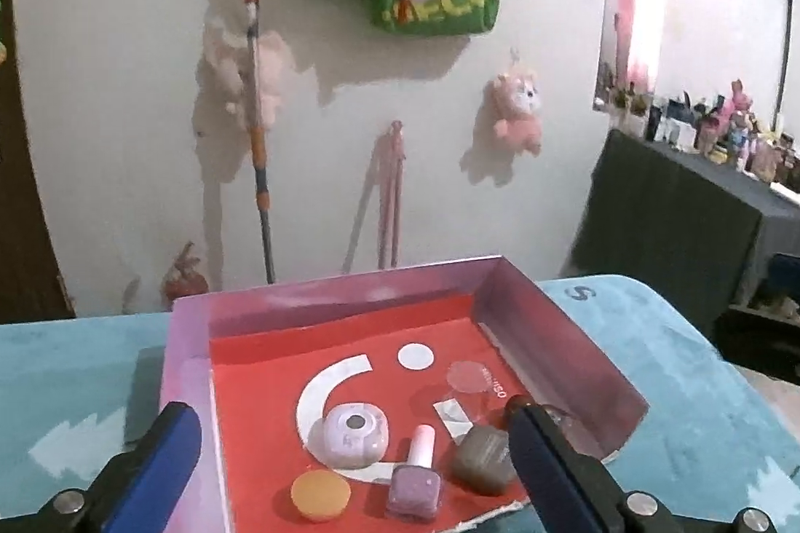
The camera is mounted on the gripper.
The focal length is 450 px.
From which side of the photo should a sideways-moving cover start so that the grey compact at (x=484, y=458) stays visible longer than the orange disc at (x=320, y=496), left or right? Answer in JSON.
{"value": "left"}

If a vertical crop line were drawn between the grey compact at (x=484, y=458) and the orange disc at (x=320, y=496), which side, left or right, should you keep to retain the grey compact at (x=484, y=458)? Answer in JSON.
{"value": "right"}

